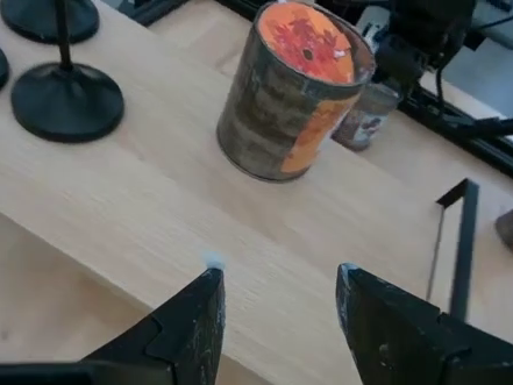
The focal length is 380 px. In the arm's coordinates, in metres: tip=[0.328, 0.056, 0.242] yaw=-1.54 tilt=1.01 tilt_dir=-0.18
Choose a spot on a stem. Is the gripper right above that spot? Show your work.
Stem: pixel (62, 25)
Going straight down, the gripper lands at: (201, 363)
Error right in the picture ≈ -0.100 m
Error up in the picture ≈ 0.151 m
Picture right, in the arm's axes = (cos(yaw), sin(yaw)) = (cos(-1.54), sin(-1.54)) = (0.031, -1.000)
Picture up, in the arm's axes = (-sin(yaw), cos(yaw)) = (1.000, 0.031)
Move = error right × picture right + error up × picture up = -0.100 × (0.031, -1.000) + 0.151 × (1.000, 0.031) = (0.148, 0.105) m
Goal = tip + move = (0.328, 0.056) + (0.148, 0.105) = (0.476, 0.161) m
Length of the move = √(0.148² + 0.105²) = 0.181 m
Lined up (within 0.02 m)? 0.181 ≥ 0.02, so no
